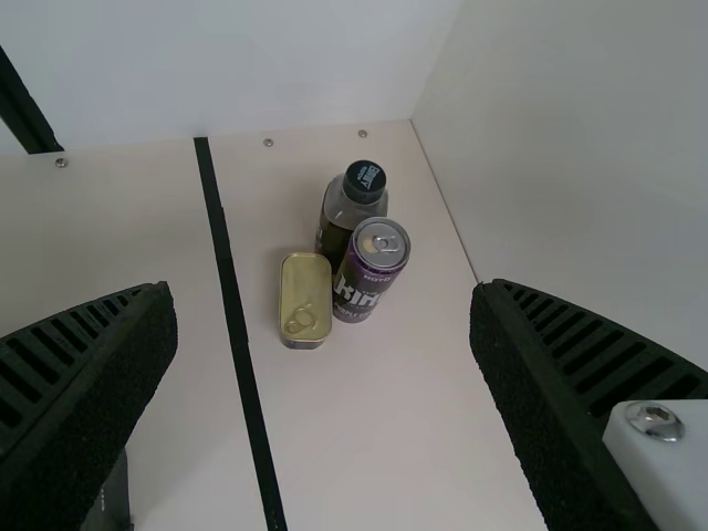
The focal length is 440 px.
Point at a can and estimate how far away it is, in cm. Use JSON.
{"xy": [371, 272], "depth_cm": 39.4}
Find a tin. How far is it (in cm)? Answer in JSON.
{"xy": [303, 299], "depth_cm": 47.1}
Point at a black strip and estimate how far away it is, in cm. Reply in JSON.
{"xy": [237, 332], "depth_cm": 48.8}
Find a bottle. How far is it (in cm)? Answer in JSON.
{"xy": [346, 216], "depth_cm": 43.0}
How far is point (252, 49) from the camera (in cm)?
48.8
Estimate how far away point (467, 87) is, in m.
0.531
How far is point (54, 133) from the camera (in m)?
0.515
